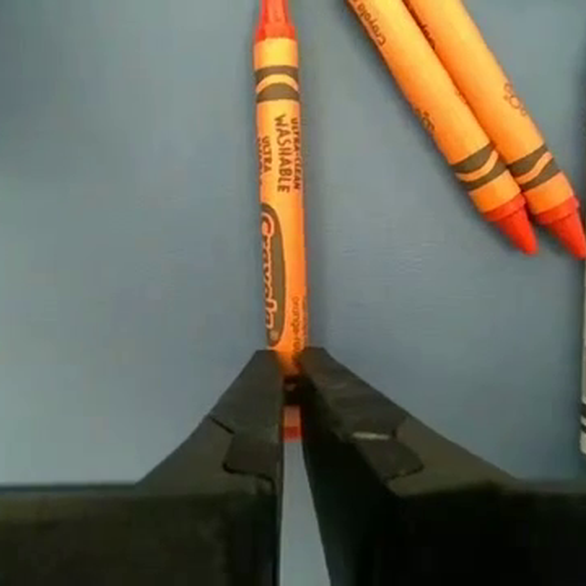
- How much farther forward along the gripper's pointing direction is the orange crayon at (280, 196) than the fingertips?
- Around 0.6 centimeters
